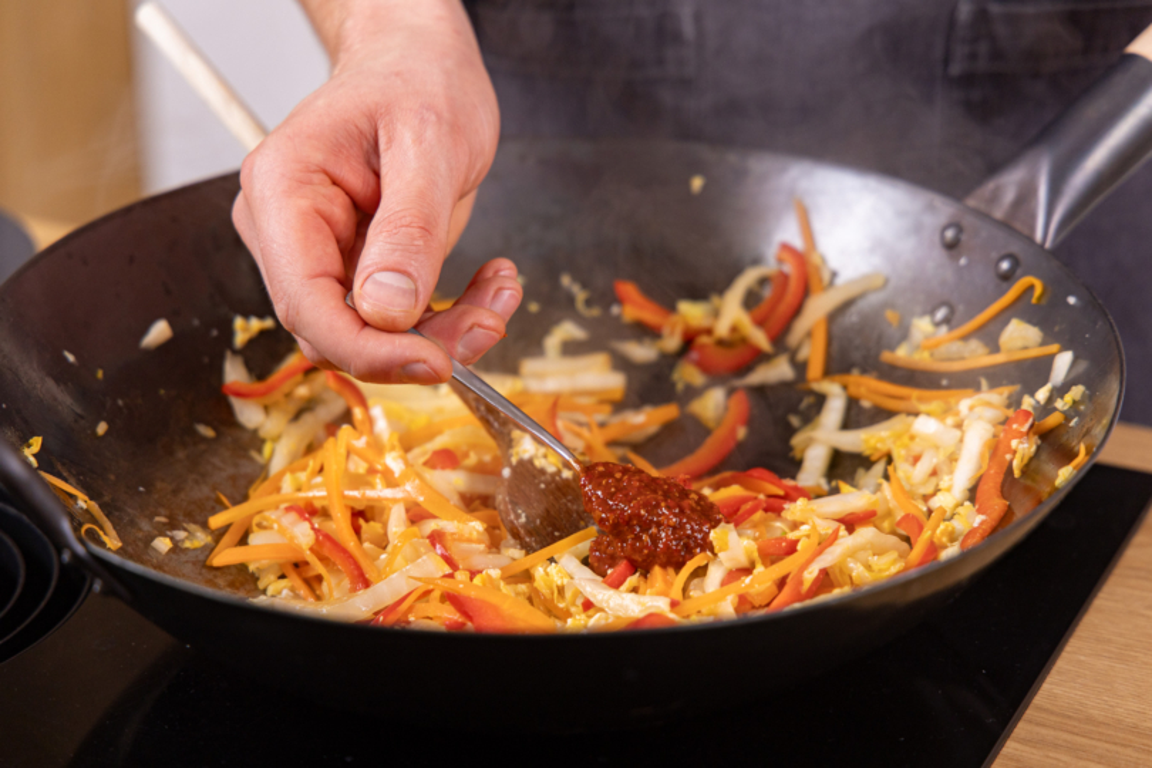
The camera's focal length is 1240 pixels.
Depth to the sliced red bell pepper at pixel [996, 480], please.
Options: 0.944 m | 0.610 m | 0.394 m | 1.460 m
0.394 m

